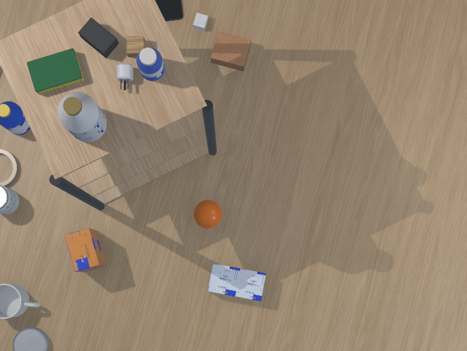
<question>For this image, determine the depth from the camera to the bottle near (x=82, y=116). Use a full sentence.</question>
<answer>The distance from the camera to the bottle near (x=82, y=116) comes out to 1.76 m.</answer>
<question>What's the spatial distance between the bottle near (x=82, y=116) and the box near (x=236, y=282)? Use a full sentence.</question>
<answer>distance from the bottle near (x=82, y=116) to the box near (x=236, y=282) is roughly 0.87 m</answer>
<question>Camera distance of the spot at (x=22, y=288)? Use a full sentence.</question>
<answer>In camera coordinates, the spot at (x=22, y=288) has a depth of 2.55 m.</answer>
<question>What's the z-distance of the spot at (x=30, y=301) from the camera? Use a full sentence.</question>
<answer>The distance from the camera to the spot at (x=30, y=301) is 2.55 m.</answer>
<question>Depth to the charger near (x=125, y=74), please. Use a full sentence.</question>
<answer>The camera sees the charger near (x=125, y=74) at a depth of 1.90 m.</answer>
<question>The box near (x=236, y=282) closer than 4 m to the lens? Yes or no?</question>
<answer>yes</answer>
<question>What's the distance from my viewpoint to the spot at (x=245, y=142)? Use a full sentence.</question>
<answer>Seen from the camera, the spot at (x=245, y=142) lies at a depth of 2.61 m.</answer>
